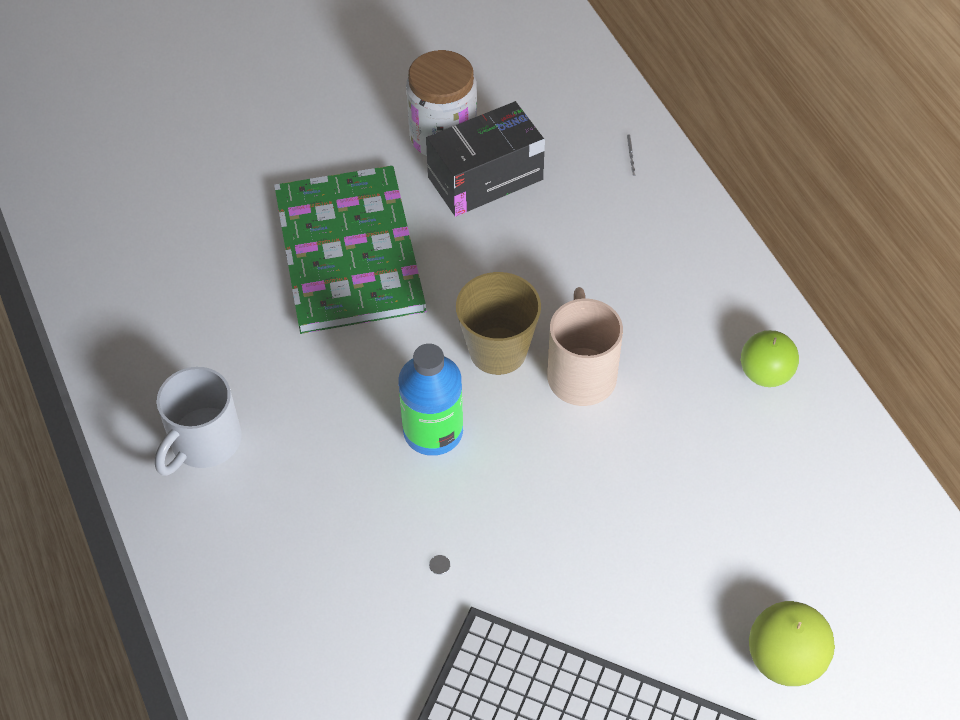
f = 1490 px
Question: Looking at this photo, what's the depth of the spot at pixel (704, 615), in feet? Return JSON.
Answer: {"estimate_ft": 4.8}

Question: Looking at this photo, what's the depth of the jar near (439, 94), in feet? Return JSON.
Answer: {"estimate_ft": 5.6}

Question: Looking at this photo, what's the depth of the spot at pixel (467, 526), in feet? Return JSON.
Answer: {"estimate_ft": 4.9}

